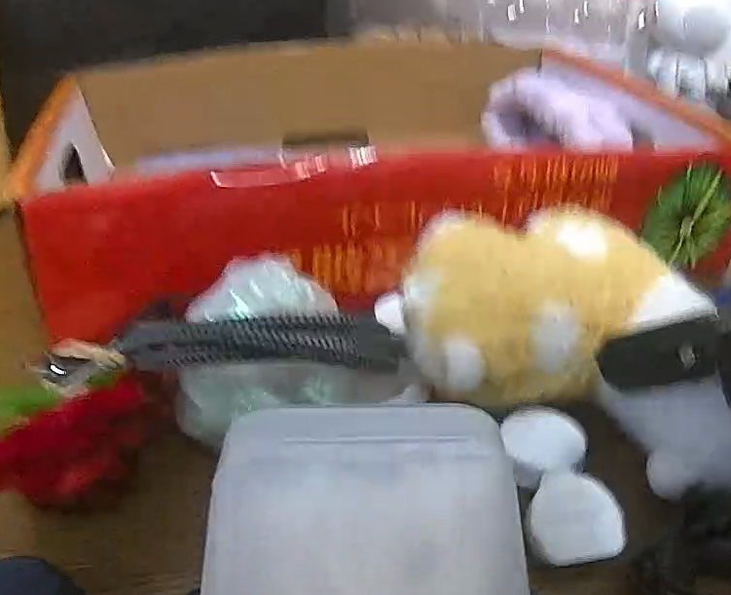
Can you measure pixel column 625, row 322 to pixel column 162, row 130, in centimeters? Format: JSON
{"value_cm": 33.2}
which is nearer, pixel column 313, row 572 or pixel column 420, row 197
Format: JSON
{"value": "pixel column 313, row 572"}
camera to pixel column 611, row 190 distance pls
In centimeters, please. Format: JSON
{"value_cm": 29.5}
